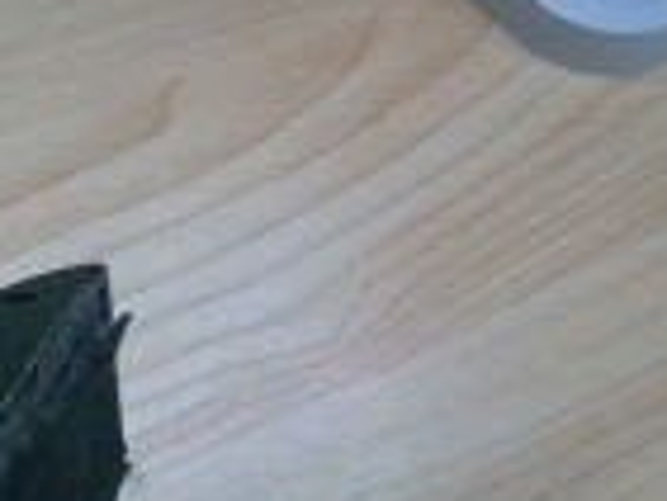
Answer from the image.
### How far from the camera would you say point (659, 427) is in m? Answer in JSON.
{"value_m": 0.178}

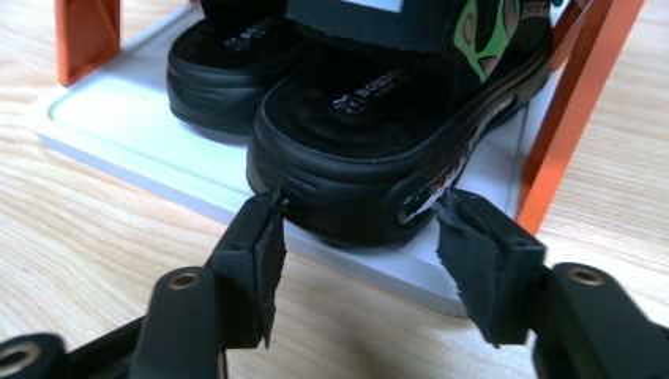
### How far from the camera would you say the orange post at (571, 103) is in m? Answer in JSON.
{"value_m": 0.101}

